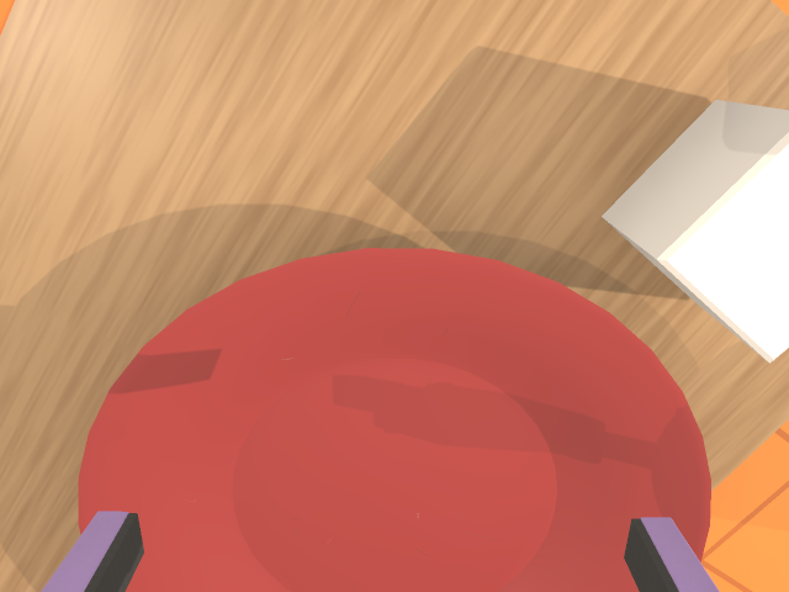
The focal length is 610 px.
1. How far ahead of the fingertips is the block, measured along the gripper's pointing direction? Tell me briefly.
Around 3.3 cm forward.
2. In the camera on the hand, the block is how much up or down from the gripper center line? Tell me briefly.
Should be 5.7 cm up.
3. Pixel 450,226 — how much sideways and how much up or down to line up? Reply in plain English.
1.8 cm right and 4.4 cm up to line up with pixel 450,226.
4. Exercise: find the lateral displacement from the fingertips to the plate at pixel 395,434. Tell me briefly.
Roughly 0.2 cm right.
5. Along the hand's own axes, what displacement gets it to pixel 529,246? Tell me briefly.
Roughly 4.2 cm right, 3.8 cm up and 7.4 cm forward.
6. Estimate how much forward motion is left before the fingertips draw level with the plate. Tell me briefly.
The plate: 7.0 cm.
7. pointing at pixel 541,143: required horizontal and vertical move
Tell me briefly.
That's 4.3 cm right and 6.8 cm up.
